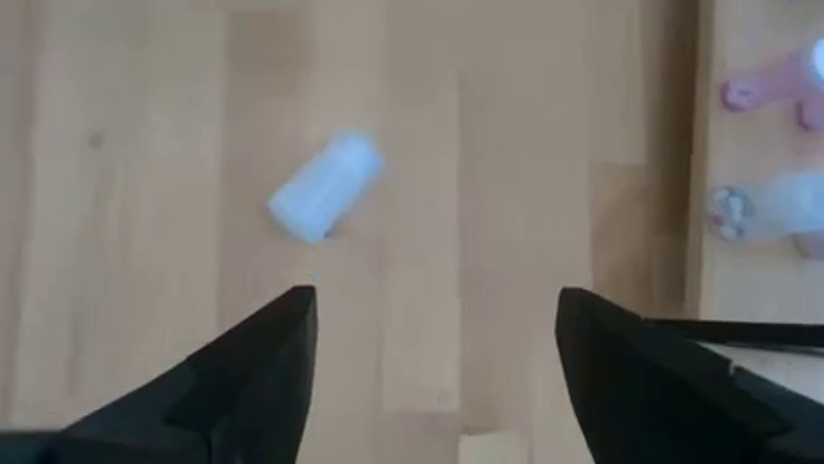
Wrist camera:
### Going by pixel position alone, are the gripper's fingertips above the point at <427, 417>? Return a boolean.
True.

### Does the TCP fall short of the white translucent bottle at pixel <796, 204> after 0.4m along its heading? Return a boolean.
false

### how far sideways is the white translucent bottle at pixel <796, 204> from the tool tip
For the white translucent bottle at pixel <796, 204>: 206mm to the right.

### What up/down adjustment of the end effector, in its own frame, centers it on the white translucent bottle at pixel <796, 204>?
In the gripper frame, the vertical correction needed to align with the white translucent bottle at pixel <796, 204> is 46mm down.

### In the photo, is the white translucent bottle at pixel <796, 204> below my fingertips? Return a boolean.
False.

